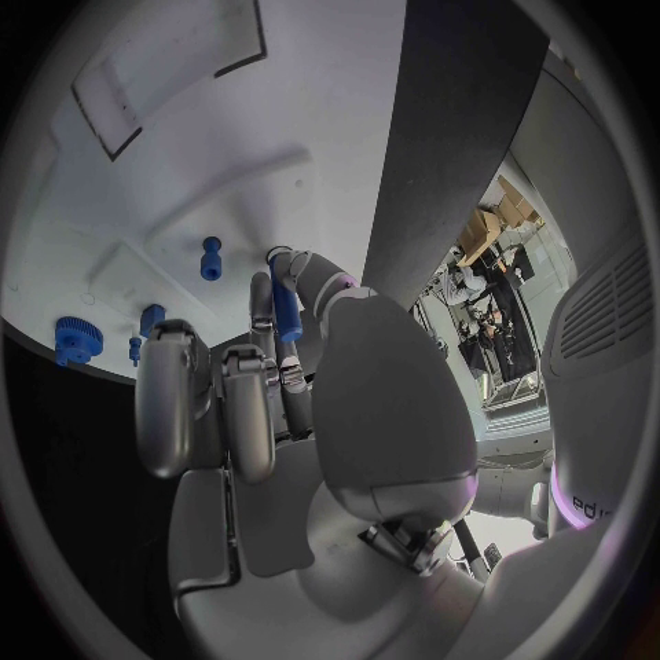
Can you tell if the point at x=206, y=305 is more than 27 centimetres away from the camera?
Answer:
No.
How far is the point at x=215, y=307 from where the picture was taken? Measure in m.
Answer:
The camera is 0.155 metres from the point at x=215, y=307.
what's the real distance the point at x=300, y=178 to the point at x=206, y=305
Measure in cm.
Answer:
Around 12.3 centimetres.
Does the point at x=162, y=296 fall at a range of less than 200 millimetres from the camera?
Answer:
Yes.
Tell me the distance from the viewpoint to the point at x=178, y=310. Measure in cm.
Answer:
13.5 centimetres.
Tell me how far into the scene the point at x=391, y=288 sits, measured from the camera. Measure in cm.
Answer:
I'd estimate 28.0 centimetres.
